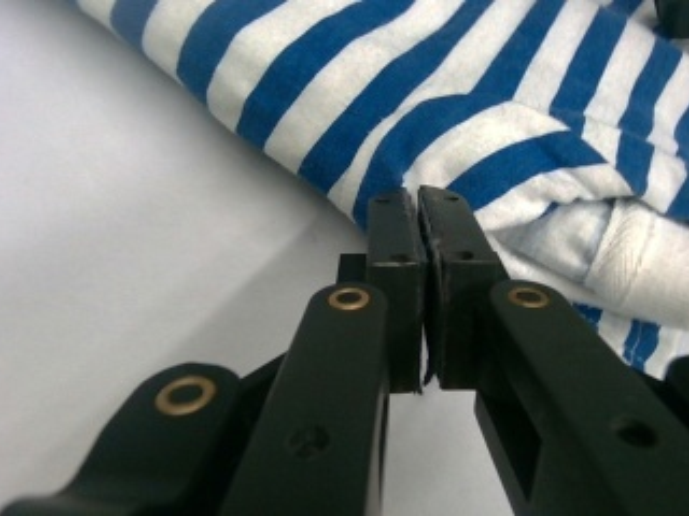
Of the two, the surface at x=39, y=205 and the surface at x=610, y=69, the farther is the surface at x=610, y=69.
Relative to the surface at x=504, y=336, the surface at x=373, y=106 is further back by 2.8 inches.
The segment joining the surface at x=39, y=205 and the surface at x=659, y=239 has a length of 7.1 inches.
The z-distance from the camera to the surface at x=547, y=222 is 5.4 inches.
